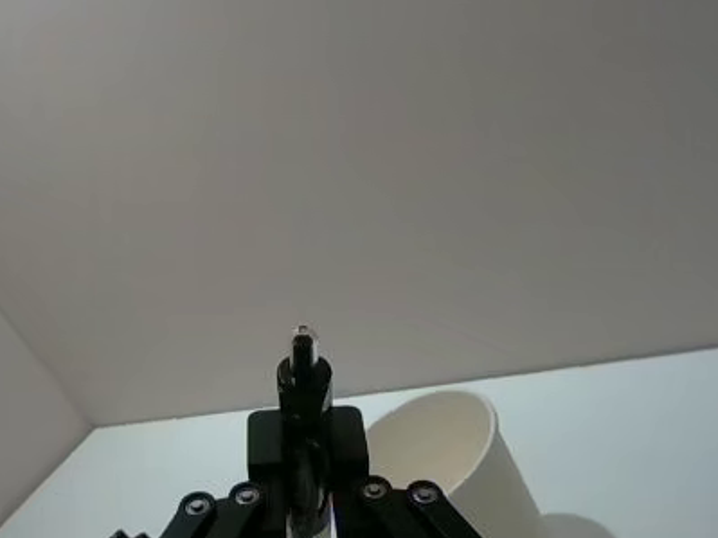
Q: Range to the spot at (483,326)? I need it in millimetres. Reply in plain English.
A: Looking through the camera, the spot at (483,326) is about 547 millimetres away.
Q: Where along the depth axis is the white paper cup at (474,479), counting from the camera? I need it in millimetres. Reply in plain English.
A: Relative to the camera, the white paper cup at (474,479) sits at a depth of 313 millimetres.
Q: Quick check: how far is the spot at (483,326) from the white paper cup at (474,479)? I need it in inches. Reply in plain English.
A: From the spot at (483,326) to the white paper cup at (474,479) it is 9.6 inches.
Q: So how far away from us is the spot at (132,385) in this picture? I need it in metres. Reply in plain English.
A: The spot at (132,385) is at a depth of 0.860 metres.
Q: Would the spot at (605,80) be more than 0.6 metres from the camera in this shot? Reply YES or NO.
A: NO
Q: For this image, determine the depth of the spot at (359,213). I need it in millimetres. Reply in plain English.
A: Along the camera's viewing axis, the spot at (359,213) is 532 millimetres out.
